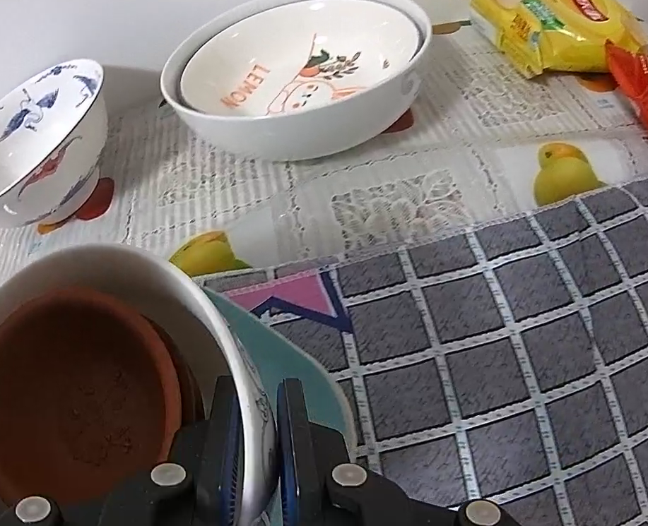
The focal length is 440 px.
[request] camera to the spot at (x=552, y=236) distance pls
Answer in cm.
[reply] Around 23.1 centimetres.
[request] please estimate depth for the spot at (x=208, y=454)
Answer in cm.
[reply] Around 8.2 centimetres.
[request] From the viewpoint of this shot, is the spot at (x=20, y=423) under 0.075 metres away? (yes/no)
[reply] No.
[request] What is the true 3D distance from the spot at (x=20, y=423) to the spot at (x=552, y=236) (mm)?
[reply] Around 270 millimetres.
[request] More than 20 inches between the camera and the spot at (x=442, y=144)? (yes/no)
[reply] No.
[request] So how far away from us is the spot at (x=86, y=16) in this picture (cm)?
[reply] Around 30.9 centimetres.
